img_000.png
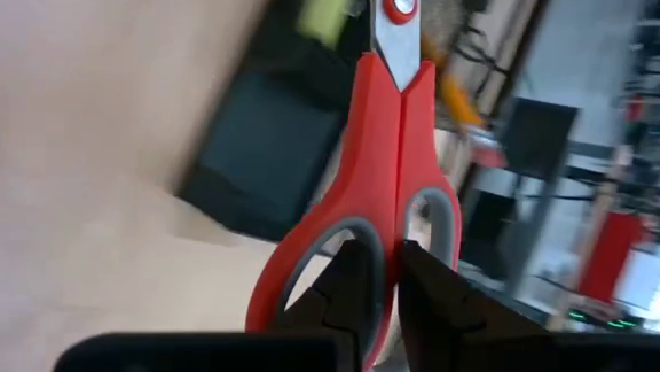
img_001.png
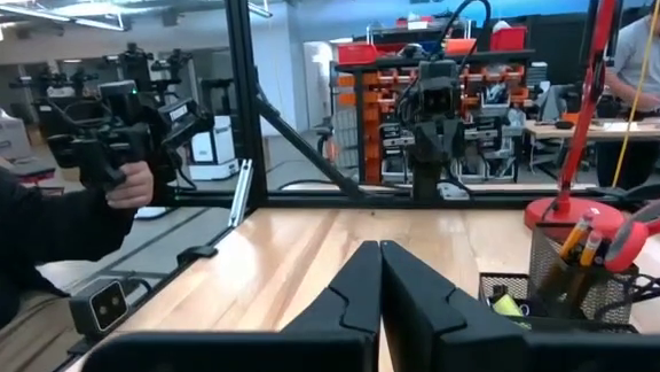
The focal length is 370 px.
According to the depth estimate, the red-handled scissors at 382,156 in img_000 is 9 cm from the camera.
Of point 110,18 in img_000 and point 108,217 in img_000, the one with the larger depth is point 108,217 in img_000.
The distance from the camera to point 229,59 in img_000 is 22 cm.
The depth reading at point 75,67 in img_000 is 17 cm.
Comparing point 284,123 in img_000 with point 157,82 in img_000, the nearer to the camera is point 157,82 in img_000.
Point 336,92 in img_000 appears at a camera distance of 27 cm.
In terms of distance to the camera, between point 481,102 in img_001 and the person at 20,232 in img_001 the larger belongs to point 481,102 in img_001.
